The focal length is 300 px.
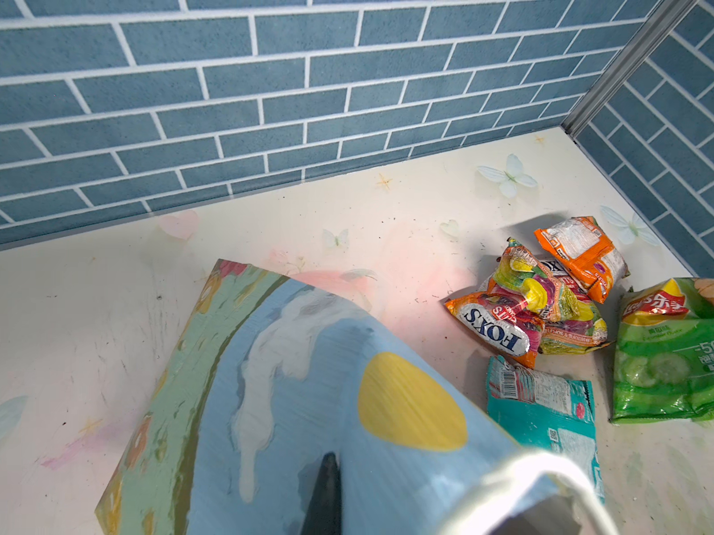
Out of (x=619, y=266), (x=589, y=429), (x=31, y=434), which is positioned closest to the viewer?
(x=31, y=434)

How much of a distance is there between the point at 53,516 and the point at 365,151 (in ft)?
1.963

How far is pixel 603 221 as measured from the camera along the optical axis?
598mm

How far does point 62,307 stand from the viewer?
0.349 m

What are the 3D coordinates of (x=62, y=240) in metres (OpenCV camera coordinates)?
(-0.402, -0.035, 0.388)

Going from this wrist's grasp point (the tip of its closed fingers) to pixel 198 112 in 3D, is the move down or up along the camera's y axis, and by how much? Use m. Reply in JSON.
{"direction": "up", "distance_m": 0.235}

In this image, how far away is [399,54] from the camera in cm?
43.1

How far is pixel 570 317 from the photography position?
42.5 centimetres

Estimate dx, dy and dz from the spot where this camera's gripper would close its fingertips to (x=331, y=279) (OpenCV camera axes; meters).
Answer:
(-0.032, -0.040, 0.345)

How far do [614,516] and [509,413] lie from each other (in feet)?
0.585

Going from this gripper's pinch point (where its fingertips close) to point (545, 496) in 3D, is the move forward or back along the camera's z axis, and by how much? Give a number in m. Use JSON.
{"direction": "back", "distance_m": 0.020}

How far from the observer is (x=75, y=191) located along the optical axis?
37.9cm

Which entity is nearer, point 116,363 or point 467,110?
point 116,363

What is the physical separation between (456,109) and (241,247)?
43.5 cm

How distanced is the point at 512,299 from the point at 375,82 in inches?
13.26

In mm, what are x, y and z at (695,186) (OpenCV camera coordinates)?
(615, -136, 607)

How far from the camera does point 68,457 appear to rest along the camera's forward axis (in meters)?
0.280

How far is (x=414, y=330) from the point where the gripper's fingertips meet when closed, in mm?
343

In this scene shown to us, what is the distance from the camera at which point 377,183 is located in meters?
0.539

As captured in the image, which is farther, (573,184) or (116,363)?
(573,184)

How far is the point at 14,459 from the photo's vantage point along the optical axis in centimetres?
27.1

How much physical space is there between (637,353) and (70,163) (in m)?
0.758

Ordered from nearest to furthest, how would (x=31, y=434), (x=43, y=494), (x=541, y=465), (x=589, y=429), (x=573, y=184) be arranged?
(x=541, y=465), (x=43, y=494), (x=31, y=434), (x=589, y=429), (x=573, y=184)

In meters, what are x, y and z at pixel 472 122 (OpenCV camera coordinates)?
(0.219, -0.256, 0.615)

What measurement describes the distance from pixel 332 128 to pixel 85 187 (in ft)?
1.139

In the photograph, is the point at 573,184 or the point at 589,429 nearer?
the point at 589,429

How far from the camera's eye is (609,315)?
49.6 cm
